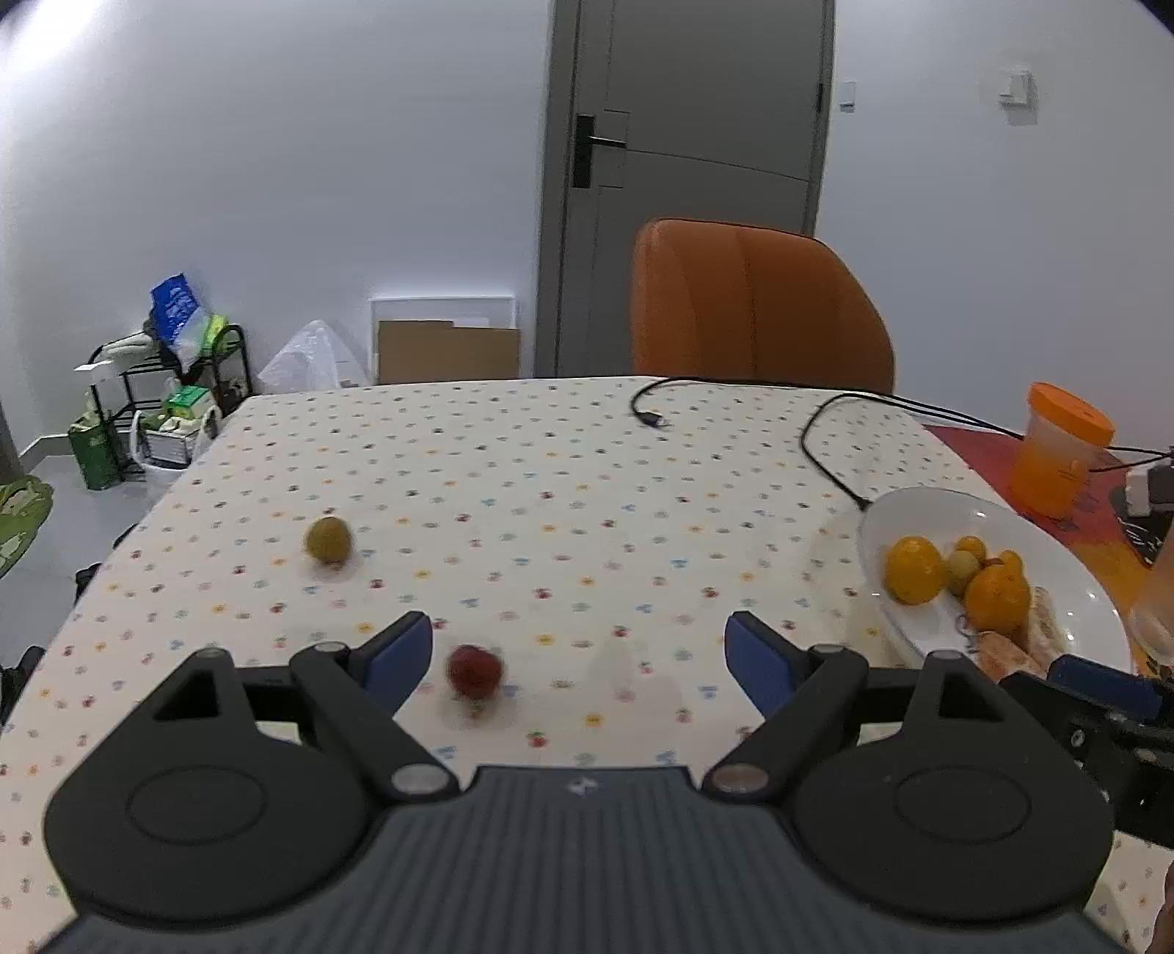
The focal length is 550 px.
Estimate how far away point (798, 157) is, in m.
1.423
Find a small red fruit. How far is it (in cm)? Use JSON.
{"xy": [475, 672], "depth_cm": 21.4}
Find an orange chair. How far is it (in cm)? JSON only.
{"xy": [756, 309], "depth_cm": 70.7}
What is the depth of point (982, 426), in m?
0.552
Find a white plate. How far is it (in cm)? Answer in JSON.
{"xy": [917, 507], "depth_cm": 31.5}
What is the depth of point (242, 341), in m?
1.513
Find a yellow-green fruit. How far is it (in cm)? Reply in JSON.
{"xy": [327, 540], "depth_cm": 28.0}
